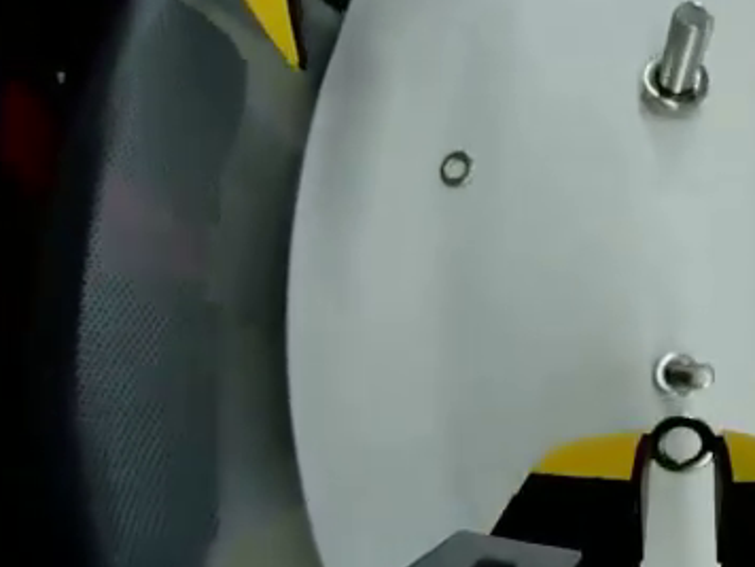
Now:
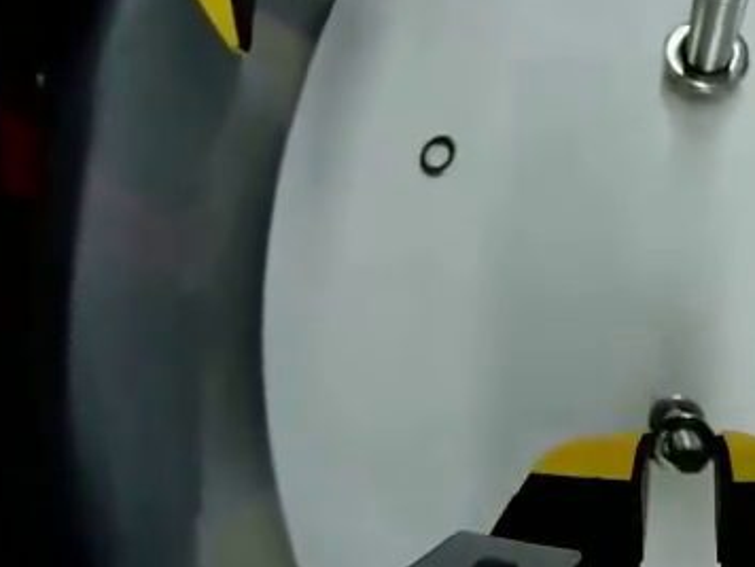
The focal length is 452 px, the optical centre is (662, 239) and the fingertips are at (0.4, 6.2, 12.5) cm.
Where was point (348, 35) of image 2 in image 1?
[358, 58]
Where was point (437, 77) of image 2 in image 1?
[449, 100]
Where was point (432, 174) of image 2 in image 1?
[450, 186]
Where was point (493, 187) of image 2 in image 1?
[502, 199]
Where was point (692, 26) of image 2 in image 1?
[665, 57]
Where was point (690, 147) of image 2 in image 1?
[667, 161]
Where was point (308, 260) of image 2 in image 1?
[333, 264]
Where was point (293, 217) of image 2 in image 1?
[315, 229]
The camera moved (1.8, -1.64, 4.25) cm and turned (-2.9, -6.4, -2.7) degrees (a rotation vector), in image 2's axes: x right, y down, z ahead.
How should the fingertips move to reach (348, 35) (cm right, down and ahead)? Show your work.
Match in image 1: (358, 58)
Lens distortion: too large to triangulate
Depth: about 19.2 cm
Right of the camera: about -17.9 cm
Down from the camera: about -11.7 cm
Offset = (right, down, depth) - fingertips = (-17.9, -11.7, 19.2) - (0.4, 6.2, 12.5) = (-18.3, -17.9, 6.7) cm
If I closed now, would that point be between the fingertips? no
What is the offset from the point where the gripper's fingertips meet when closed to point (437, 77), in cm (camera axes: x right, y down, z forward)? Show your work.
Match in image 1: (449, 100)
Lens distortion: noticeable, but triangulation still works here
With the camera's turn undone = (449, 100) rotated by (2.9, 6.4, 2.7) degrees = (512, 73)
Shift in x = 512 - 437 = 75 px
Pixels from centre = 512 - 662 = -150 px
Depth = (focal length * move right - pixels from centre * move ahead) / shift = (452 * 1.8 - (-150) * 4.25) / 75 = (813.6 - (-637.5)) / 75 = 1451.1 / 75 = 19.3 cm
Right of the camera: about -11.1 cm
Down from the camera: about -8.0 cm
Offset = (right, down, depth) - fingertips = (-11.1, -8.0, 19.3) - (0.4, 6.2, 12.5) = (-11.5, -14.2, 6.8) cm
If I closed now, would that point be between the fingertips? no
